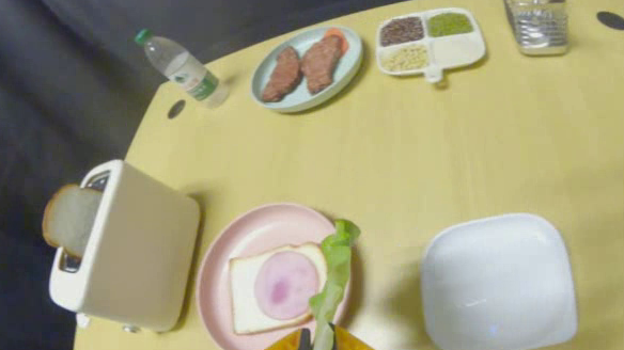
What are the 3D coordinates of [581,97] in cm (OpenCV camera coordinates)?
(32.8, -11.8, 32.8)

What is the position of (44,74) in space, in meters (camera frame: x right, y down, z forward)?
(-0.709, -0.324, 0.692)

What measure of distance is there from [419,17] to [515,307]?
1.683ft

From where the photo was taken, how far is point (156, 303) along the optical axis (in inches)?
15.68

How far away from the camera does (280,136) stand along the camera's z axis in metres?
0.526

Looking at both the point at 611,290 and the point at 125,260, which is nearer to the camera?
the point at 611,290

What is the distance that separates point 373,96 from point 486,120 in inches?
6.58

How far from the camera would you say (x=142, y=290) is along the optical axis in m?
0.384

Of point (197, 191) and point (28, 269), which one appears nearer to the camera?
point (197, 191)

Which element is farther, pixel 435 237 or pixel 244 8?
pixel 244 8

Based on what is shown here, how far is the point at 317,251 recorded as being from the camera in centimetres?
36.4

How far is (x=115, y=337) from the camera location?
0.475m

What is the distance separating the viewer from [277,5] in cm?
69.9

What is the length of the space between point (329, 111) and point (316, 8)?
372mm

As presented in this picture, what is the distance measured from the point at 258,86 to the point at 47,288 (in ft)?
2.777

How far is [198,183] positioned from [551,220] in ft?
1.668

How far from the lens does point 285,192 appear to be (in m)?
0.461

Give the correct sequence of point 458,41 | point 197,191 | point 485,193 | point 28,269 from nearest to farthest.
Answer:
point 485,193, point 458,41, point 197,191, point 28,269

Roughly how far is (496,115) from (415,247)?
20.8 cm

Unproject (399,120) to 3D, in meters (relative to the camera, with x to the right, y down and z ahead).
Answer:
(0.112, -0.083, 0.440)

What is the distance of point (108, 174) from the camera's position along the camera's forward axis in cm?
40.0

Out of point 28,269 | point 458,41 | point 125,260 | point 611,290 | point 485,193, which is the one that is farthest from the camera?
point 28,269

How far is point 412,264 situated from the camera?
33.6 centimetres
